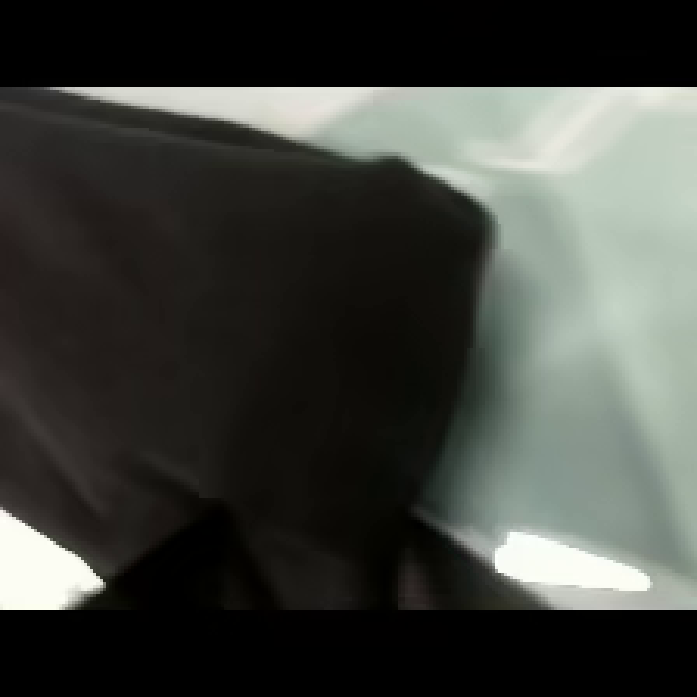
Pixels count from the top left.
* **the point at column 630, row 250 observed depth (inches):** 4.4
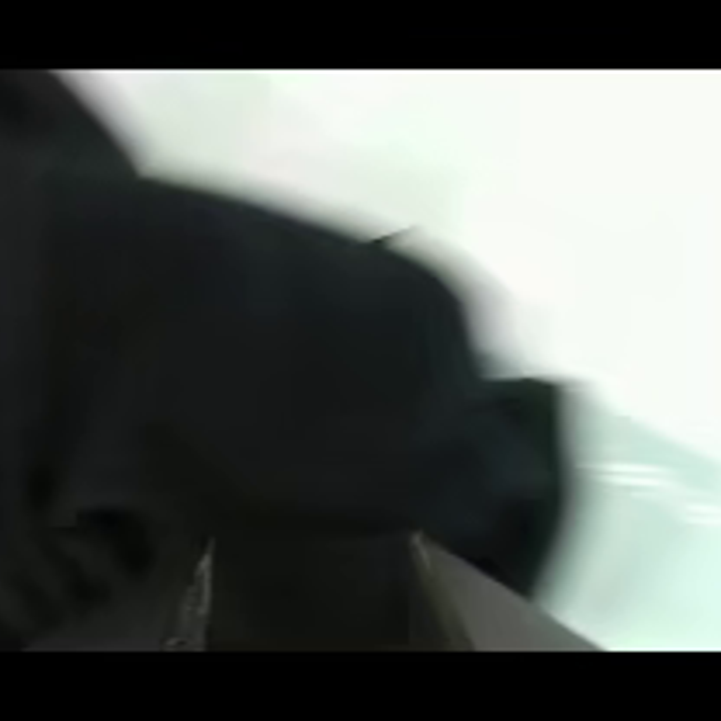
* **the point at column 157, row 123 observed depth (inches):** 11.4
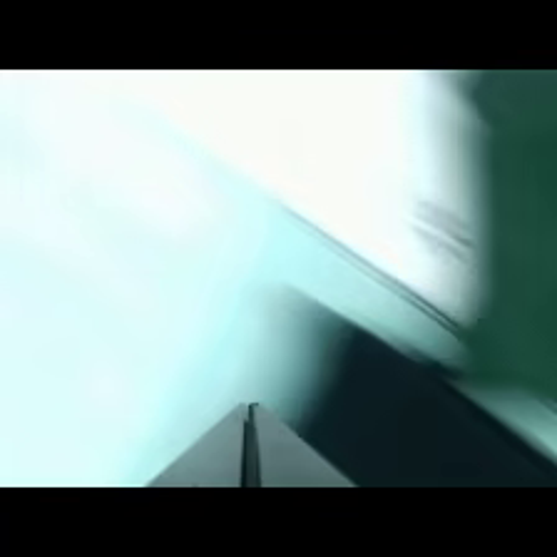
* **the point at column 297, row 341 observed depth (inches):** 17.2
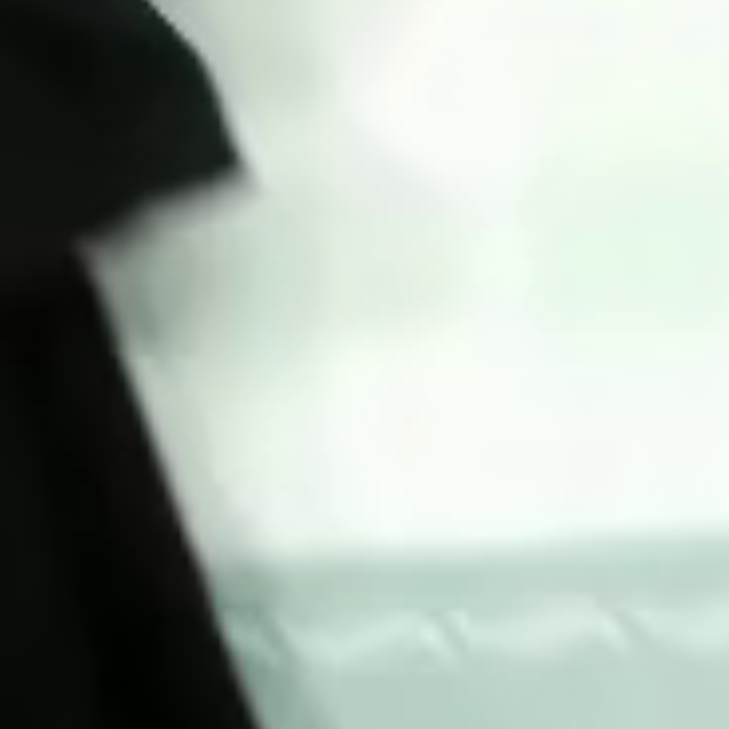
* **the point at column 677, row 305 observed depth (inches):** 14.0
